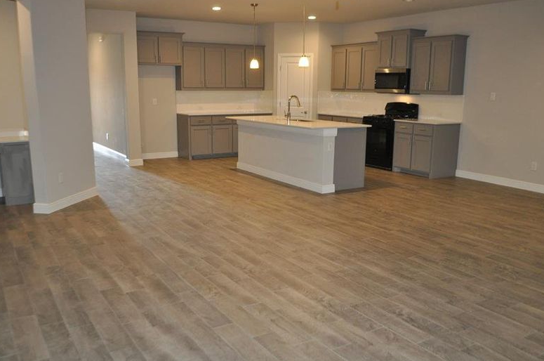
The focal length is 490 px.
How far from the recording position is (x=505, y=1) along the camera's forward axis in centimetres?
729

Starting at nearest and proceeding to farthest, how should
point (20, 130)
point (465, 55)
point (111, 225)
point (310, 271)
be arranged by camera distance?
point (310, 271) → point (111, 225) → point (20, 130) → point (465, 55)

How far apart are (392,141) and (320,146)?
8.08 ft

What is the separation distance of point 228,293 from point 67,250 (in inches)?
71.5

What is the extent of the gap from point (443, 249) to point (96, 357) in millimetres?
3197

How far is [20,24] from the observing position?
5.40 metres

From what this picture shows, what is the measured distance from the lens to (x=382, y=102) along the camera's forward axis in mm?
9571

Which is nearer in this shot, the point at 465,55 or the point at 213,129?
the point at 465,55

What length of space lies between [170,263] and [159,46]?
6.41 m

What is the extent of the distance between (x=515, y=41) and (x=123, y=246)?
20.8ft

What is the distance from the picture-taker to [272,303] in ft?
11.2

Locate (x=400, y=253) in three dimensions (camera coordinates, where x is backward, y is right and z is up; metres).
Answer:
(-4.46, 1.18, -0.67)

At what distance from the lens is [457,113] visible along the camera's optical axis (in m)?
8.25

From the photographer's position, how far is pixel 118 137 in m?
9.75

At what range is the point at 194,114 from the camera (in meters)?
9.82

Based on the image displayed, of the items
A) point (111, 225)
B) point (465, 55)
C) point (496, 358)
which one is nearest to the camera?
point (496, 358)

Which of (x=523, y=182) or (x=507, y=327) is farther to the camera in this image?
(x=523, y=182)

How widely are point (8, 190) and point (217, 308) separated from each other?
4102 mm

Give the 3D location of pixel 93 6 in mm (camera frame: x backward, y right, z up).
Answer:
(-8201, -2997, 2920)

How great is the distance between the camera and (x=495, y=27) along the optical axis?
753 centimetres

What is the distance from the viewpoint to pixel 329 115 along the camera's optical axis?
10137mm

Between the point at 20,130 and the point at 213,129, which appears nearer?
the point at 20,130

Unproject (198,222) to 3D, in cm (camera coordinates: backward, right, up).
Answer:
(-541, -81, -47)
